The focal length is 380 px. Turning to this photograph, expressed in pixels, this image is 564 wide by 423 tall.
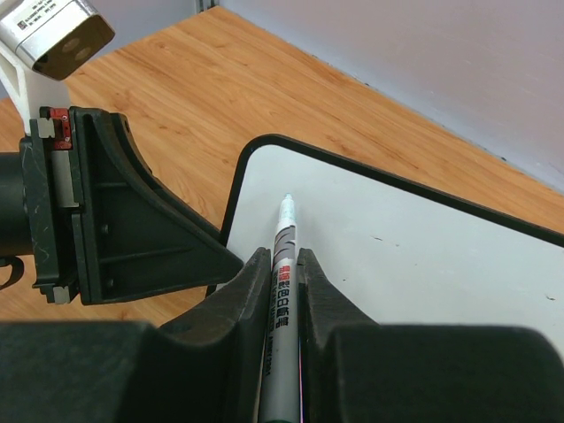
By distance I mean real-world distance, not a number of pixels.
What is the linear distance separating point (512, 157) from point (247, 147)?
0.446m

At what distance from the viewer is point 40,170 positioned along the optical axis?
180mm

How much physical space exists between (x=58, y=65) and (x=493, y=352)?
224 millimetres

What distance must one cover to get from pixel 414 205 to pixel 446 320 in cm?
6.8

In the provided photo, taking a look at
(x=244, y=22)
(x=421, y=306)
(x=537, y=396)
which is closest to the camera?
(x=537, y=396)

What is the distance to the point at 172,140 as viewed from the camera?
46.7cm

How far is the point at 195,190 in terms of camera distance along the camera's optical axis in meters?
0.425

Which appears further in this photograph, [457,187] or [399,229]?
[457,187]

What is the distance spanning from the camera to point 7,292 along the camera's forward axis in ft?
1.130

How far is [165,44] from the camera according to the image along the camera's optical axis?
0.584 meters

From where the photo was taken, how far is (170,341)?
4.2cm

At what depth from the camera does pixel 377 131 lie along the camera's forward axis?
1.664ft

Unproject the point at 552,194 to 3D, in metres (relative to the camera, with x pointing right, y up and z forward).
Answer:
(0.346, 0.022, 0.464)

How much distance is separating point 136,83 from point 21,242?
0.385 metres

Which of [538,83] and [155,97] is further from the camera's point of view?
[155,97]

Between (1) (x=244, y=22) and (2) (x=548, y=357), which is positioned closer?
(2) (x=548, y=357)

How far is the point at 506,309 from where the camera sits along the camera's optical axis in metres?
0.195

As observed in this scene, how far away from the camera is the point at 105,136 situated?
18.9 cm

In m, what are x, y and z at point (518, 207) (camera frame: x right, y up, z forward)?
(0.288, 0.005, 0.446)

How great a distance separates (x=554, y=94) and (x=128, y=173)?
18.76 inches

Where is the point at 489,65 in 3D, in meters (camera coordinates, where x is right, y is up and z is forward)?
(0.258, 0.182, 0.456)

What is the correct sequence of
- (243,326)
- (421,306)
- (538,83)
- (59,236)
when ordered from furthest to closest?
(538,83)
(421,306)
(59,236)
(243,326)

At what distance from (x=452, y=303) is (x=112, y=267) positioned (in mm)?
184
